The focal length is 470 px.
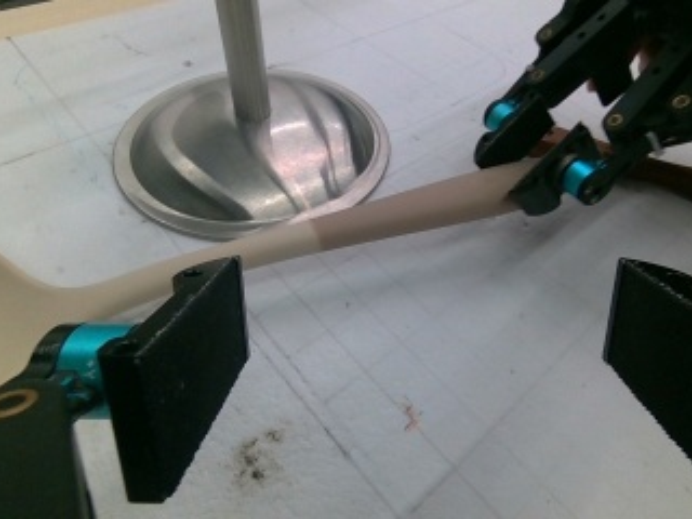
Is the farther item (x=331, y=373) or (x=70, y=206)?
(x=70, y=206)

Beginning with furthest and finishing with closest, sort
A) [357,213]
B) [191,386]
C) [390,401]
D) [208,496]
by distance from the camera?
[357,213] > [390,401] > [208,496] > [191,386]

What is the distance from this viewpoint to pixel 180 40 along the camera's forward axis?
33.9 cm

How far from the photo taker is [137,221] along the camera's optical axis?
0.231m

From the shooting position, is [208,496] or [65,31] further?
[65,31]

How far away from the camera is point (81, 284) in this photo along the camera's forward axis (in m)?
0.207

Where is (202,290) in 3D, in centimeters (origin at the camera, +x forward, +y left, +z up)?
(8.4, 2.5, -0.5)

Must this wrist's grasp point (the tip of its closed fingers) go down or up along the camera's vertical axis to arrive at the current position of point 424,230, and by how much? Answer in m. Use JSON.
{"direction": "up", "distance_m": 0.021}

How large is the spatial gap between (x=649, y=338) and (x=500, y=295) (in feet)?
0.411

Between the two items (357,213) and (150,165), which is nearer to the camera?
(357,213)

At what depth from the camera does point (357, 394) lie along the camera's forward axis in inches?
7.01

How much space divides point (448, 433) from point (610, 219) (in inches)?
5.97

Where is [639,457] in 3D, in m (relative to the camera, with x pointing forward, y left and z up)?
(0.164, -0.108, -0.073)

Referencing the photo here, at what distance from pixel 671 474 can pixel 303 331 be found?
14.7cm

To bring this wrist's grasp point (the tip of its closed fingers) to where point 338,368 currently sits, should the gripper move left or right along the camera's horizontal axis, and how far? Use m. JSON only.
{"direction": "left", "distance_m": 0.021}

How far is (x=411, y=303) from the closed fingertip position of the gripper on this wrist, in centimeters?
9.3

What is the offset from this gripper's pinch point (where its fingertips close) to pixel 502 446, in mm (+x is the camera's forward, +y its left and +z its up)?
(54, -39, -61)

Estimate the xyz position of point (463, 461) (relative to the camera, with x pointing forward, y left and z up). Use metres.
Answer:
(0.163, -0.042, -0.072)

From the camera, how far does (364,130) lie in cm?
27.5

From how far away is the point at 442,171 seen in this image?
0.259 m

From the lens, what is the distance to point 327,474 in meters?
0.160

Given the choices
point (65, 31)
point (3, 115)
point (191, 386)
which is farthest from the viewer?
point (65, 31)

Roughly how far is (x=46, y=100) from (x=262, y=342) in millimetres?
215

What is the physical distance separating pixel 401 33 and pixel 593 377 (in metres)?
0.287

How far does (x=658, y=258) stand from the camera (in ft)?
0.733

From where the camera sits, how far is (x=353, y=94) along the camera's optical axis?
0.297 m

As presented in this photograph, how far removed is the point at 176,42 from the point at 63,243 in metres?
0.185
